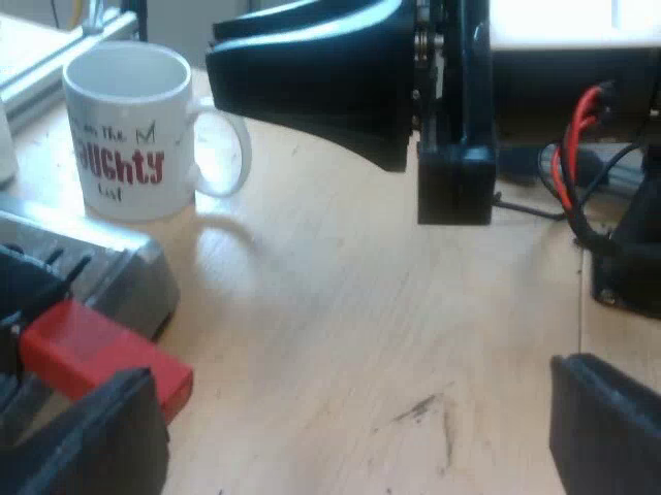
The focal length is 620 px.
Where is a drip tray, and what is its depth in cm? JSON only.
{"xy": [125, 272], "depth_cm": 33.3}
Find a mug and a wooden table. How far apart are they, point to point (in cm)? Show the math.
Mug: at (129, 128), depth ~ 39.7 cm
Wooden table: at (341, 321), depth ~ 40.4 cm
Offset in the image plane ~ 18.1 cm
Depth offset = 40.4 - 39.7 = 0.7 cm
Straight-line distance = sqrt(offset in the image plane**2 + depth offset**2) = sqrt(18.1**2 + 0.7**2) = 18.1 cm
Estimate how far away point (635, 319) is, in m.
0.44
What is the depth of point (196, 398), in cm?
34.8
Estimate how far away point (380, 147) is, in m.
0.20
